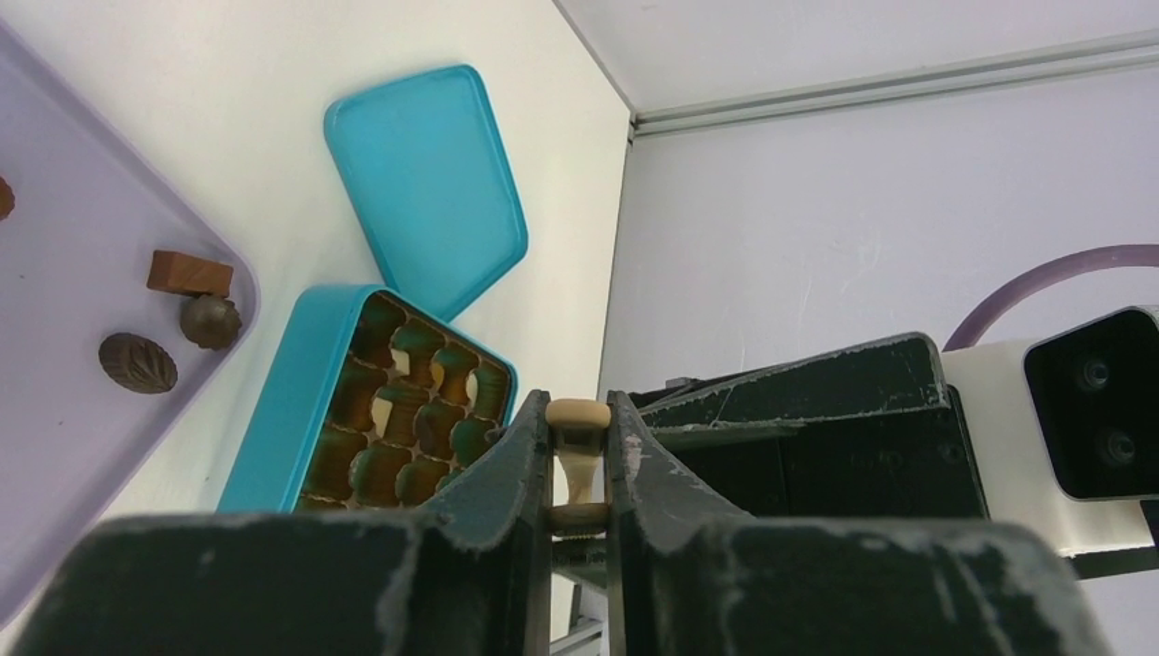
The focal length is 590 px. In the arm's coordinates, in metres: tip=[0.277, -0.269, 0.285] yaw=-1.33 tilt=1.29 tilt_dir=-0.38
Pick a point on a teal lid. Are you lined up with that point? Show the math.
Teal lid: pixel (424, 178)
Where the gripper would land if lowered vertically: (58, 377)
Gap right in the image ≈ 0.234 m
Gap up in the image ≈ 0.149 m
Image right, in the arm's axes = (cos(yaw), sin(yaw)) = (cos(-1.33), sin(-1.33)) = (0.238, -0.971)
Image up, in the arm's axes = (-sin(yaw), cos(yaw)) = (0.971, 0.238)
Move = gap right × image right + gap up × image up = 0.234 × (0.238, -0.971) + 0.149 × (0.971, 0.238) = (0.200, -0.192) m
New position = tip + move = (0.277, -0.269) + (0.200, -0.192) = (0.477, -0.461) m
Length of the move = √(0.200² + (-0.192)²) = 0.277 m
Lined up (within 0.02 m)? 0.277 ≥ 0.02, so no
